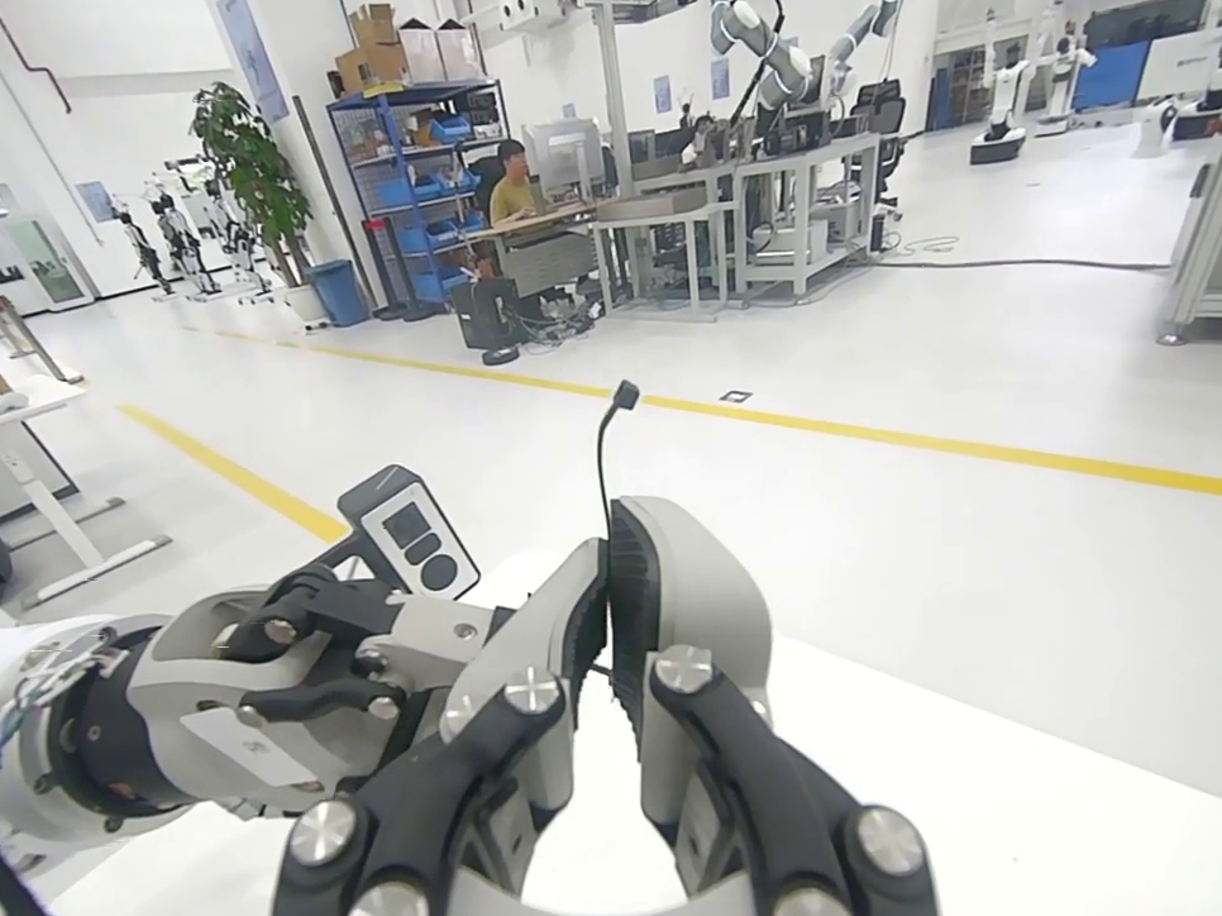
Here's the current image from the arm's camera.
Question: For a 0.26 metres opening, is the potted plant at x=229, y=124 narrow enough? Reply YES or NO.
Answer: NO.

